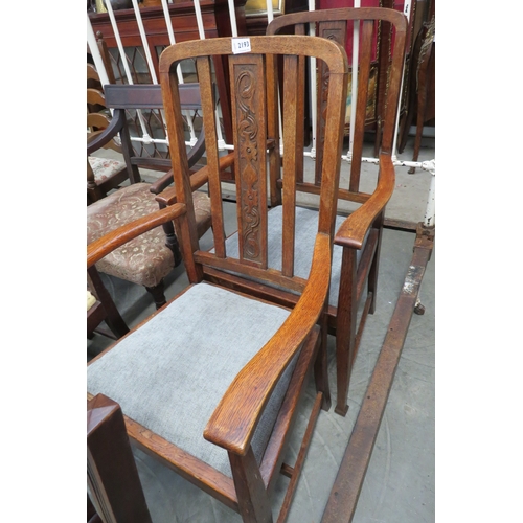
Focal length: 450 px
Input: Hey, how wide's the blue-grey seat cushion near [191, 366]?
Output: 409 millimeters
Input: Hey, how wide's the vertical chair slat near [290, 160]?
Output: 37 millimeters
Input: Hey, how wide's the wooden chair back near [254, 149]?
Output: 395 millimeters
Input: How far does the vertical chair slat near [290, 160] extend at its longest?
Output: 471 millimeters
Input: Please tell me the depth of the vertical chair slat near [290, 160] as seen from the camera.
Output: 989 millimeters
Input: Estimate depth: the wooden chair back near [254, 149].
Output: 1049 millimeters
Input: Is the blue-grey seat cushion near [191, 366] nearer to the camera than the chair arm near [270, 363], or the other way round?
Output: the chair arm
